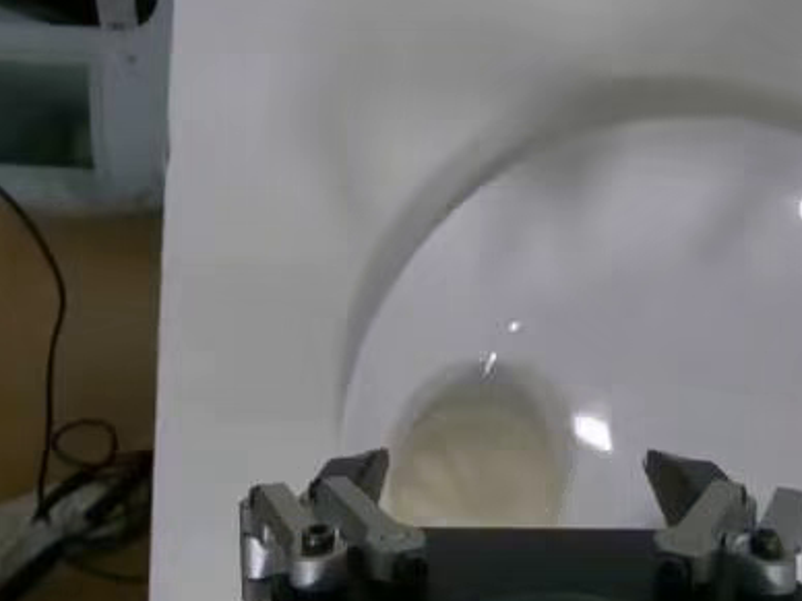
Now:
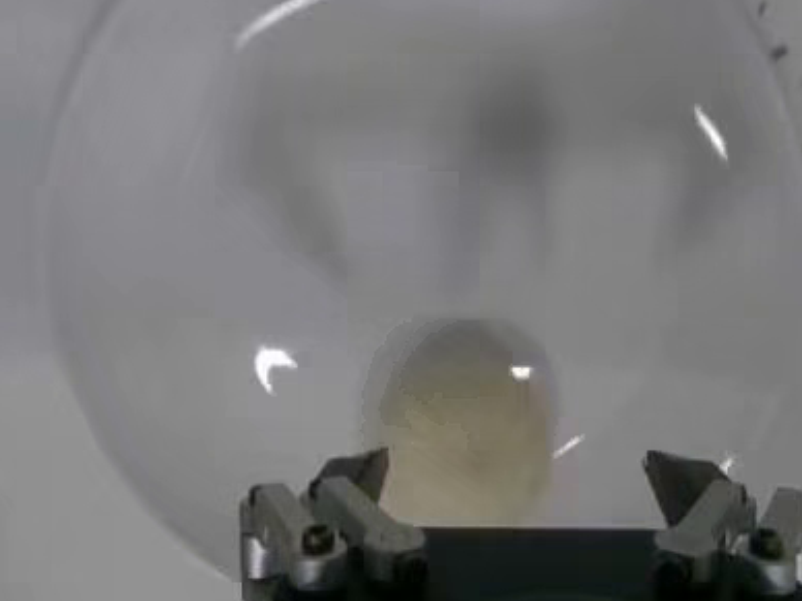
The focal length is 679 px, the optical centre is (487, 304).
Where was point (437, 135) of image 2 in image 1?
[670, 346]
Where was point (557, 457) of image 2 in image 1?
out of view
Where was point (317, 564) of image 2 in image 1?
on the gripper
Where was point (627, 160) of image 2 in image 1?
out of view
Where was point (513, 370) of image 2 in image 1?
hidden
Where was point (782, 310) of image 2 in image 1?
out of view
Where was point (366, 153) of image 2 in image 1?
[607, 360]
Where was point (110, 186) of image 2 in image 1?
[396, 384]
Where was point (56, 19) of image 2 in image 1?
[362, 240]
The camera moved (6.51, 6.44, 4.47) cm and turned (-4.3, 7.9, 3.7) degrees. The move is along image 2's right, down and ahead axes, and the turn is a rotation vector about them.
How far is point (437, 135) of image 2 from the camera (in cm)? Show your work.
Match in image 1: (670, 346)
Lens distortion: small
With the camera's turn undone = (670, 346) rotated by (4.3, -7.9, -3.7) degrees = (573, 286)
Disparity in y = 286 - 135 = 151 px
Pixels from centre = 286 - 304 = -18 px
Depth = (focal length * move down - pixels from centre * move ahead) / disparity = (679 * 6.44 - (-18) * 4.47) / 151 = (4372.76 - (-80.46)) / 151 = 4453.22 / 151 = 29.5 cm
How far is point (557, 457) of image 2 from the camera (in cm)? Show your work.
Match in image 1: out of view, so can't triangulate
Depth by eye ≈ 32.3 cm
